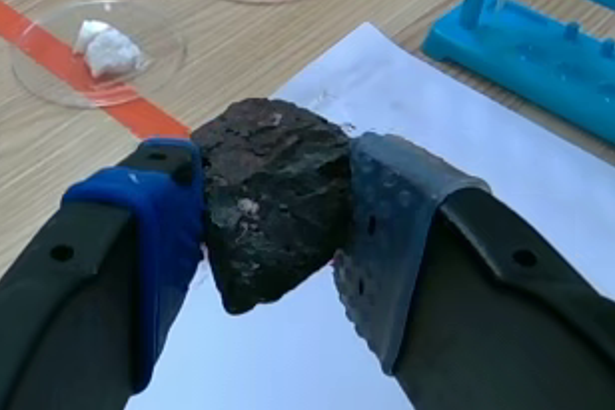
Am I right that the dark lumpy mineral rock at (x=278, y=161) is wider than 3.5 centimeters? no
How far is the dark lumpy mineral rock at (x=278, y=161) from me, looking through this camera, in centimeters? 13.1 centimeters
